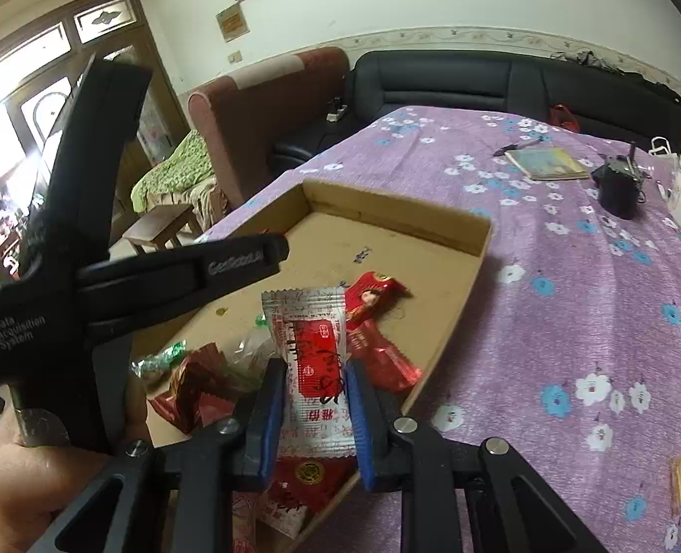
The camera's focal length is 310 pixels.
Is the surface at (433, 404) less than 240 millimetres from the camera? Reply YES or NO.
YES
Estimate how far the surface at (549, 437) lies from the surface at (342, 244) in the physical scene. Report lengths in mm. Leave out the unit.
231
Based on this photo, what's the distance between the surface at (373, 464) and the surface at (439, 491)? Report lengths in mm. Leave out the unit.
21
